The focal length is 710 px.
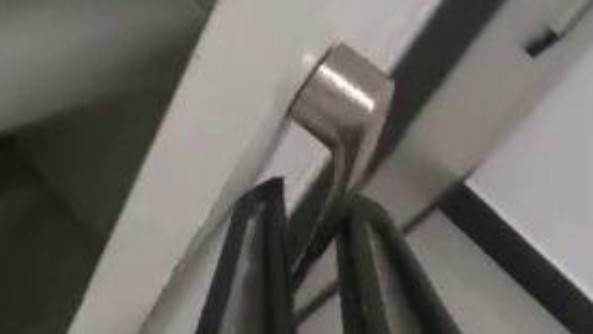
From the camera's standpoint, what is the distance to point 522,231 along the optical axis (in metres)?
1.360

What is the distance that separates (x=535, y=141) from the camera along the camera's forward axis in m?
1.296

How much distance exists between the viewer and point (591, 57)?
1.203m

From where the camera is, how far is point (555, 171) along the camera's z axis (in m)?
1.293

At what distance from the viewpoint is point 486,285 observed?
137.2 centimetres

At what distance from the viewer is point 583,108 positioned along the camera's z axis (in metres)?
1.235

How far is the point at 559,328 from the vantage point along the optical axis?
137.3 centimetres

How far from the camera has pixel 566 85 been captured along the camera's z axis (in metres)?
1.235

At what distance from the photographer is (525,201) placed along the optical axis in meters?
1.338
